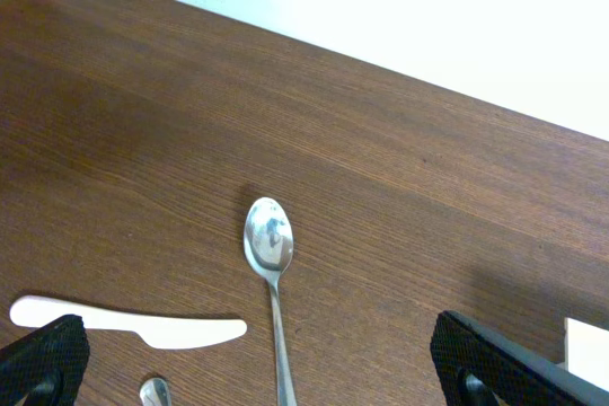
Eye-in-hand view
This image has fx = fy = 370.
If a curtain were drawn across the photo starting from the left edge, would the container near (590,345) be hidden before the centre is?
No.
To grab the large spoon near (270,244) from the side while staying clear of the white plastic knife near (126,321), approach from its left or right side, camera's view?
Right.
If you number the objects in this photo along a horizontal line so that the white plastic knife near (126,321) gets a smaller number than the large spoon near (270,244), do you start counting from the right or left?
Left.
